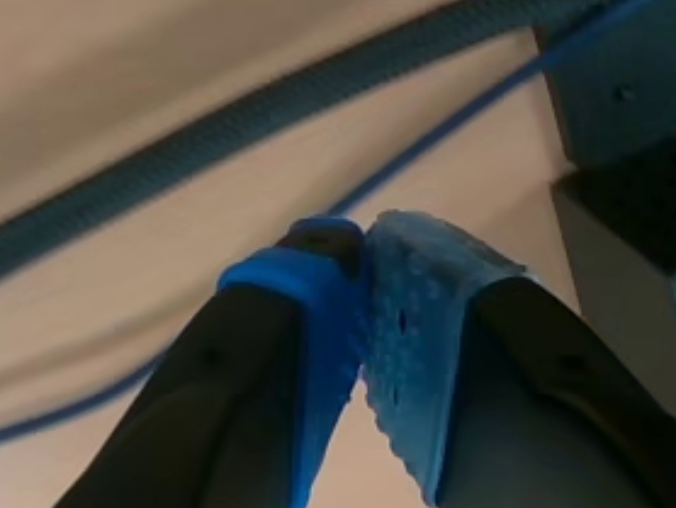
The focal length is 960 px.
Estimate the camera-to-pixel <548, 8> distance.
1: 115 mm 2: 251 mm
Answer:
2
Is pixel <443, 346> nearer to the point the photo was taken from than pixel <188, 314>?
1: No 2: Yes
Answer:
2
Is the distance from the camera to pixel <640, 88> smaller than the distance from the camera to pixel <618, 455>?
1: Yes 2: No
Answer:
2
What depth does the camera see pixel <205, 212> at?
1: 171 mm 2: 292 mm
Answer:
2
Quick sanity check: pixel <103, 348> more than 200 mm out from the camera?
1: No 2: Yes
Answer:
2
